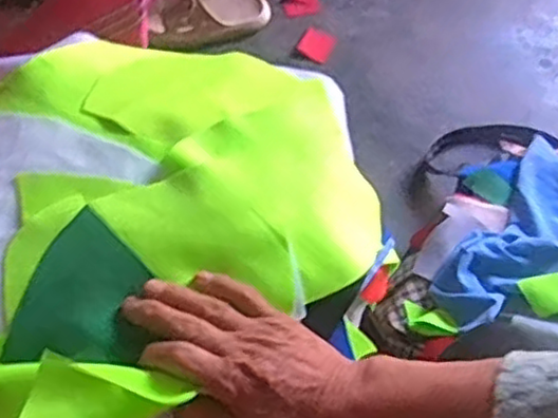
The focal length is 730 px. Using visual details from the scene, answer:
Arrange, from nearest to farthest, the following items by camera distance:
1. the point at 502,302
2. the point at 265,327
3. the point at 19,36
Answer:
1. the point at 265,327
2. the point at 19,36
3. the point at 502,302

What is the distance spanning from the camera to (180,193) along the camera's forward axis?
504 millimetres

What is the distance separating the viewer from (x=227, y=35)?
47.50 inches

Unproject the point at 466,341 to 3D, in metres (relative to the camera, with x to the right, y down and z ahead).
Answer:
(0.231, 0.166, 0.904)

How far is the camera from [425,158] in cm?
111.1

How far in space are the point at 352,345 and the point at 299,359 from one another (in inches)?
3.71

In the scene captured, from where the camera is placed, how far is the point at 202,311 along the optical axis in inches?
18.19

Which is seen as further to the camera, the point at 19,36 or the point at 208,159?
the point at 19,36

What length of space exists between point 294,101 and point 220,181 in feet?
0.330

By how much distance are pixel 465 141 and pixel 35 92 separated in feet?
2.460

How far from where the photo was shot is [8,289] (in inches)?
18.26

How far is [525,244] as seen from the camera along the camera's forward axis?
954 millimetres

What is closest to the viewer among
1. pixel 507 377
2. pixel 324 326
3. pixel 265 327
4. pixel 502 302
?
pixel 507 377

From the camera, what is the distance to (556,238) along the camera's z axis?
3.174 feet

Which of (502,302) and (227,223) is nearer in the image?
(227,223)

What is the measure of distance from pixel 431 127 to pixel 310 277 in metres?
0.726

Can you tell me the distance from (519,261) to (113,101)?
0.601m

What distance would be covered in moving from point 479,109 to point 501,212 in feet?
0.866

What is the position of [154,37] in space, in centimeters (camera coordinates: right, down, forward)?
(-19.8, -27.0, 117.5)

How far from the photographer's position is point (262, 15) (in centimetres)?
122.5

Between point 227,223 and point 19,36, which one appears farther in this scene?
point 19,36

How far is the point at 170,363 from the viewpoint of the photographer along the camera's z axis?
434 millimetres

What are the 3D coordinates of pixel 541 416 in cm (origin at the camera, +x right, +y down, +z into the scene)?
(14.5, 11.5, 40.2)
